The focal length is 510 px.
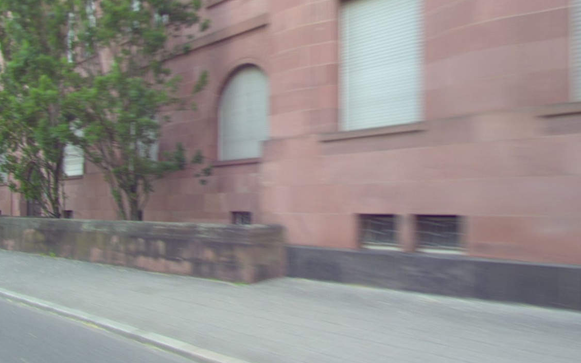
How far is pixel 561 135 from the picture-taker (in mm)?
6294

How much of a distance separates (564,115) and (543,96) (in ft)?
1.45

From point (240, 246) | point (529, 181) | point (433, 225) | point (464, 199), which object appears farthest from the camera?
point (240, 246)

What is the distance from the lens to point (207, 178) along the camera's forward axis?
45.5 ft

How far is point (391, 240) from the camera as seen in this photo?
821cm

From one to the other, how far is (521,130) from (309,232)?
374 centimetres

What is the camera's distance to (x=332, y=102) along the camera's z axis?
8.87 meters

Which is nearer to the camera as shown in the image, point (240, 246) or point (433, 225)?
point (433, 225)

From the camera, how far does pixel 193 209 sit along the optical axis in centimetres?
1437

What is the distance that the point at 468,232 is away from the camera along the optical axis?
7.44 meters

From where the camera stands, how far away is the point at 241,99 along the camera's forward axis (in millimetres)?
13619

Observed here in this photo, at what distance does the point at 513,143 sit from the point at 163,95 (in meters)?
7.90

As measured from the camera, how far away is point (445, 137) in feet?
23.8

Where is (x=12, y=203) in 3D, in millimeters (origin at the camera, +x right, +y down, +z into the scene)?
(-13209, 1037, 23990)

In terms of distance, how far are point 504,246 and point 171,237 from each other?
6.16 meters

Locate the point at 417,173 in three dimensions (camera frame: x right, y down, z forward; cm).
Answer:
(185, -12, 755)

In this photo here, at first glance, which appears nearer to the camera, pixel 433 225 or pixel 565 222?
pixel 565 222

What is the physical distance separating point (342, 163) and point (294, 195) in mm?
1191

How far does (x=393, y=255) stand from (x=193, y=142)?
27.6 ft

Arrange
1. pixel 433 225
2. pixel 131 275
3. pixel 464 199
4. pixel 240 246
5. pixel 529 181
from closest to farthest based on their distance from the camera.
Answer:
pixel 529 181 → pixel 464 199 → pixel 433 225 → pixel 240 246 → pixel 131 275

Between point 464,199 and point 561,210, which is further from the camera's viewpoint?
point 464,199

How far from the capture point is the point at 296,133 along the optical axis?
921 centimetres

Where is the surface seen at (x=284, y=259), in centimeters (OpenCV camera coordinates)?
(-11, 134, 905)
